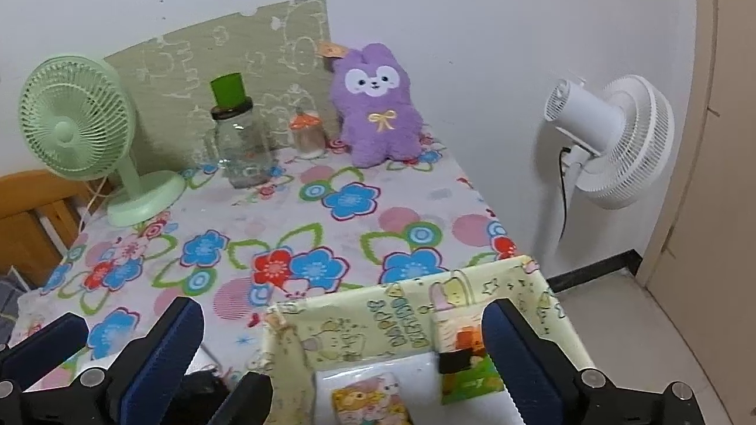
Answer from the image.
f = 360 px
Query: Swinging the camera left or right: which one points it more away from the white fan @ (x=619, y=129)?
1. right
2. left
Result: 2
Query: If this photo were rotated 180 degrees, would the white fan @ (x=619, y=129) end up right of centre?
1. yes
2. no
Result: 2
